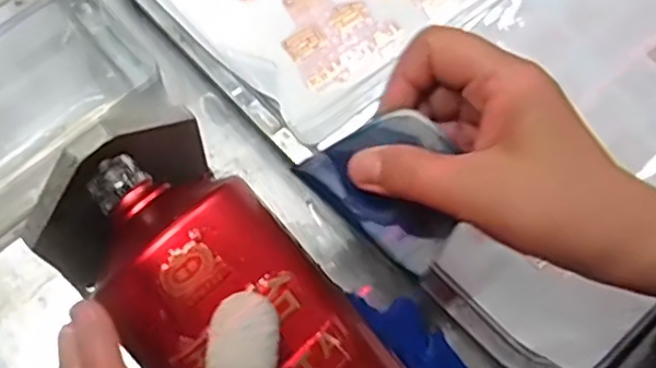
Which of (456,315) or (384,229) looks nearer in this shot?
(384,229)

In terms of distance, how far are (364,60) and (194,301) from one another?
0.24m

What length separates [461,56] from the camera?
29.9 centimetres

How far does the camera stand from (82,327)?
0.23 metres

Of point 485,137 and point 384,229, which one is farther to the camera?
point 384,229

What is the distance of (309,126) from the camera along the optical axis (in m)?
0.42

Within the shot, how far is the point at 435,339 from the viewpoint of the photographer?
0.35 m

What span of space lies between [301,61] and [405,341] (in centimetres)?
18.6

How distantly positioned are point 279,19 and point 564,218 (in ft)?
0.76

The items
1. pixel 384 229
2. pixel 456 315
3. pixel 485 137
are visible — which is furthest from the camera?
pixel 456 315

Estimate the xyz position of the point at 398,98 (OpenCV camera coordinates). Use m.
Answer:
(0.030, -0.038, 0.316)

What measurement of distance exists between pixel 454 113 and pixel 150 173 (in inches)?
5.48

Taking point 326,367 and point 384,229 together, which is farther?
point 384,229

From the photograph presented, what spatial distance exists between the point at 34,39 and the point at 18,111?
0.04 metres

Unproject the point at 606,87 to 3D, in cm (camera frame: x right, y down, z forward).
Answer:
(16.5, -5.8, 45.2)

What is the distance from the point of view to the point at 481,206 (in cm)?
28.8

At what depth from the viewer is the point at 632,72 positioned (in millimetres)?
455

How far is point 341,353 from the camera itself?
10.36 inches

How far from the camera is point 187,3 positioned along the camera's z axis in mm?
438

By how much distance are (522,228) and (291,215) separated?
0.16m

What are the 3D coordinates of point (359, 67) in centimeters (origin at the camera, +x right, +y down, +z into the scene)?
(1.8, -7.3, 44.0)

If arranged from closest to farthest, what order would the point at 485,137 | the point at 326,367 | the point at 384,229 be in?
1. the point at 326,367
2. the point at 485,137
3. the point at 384,229

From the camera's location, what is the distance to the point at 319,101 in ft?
1.40
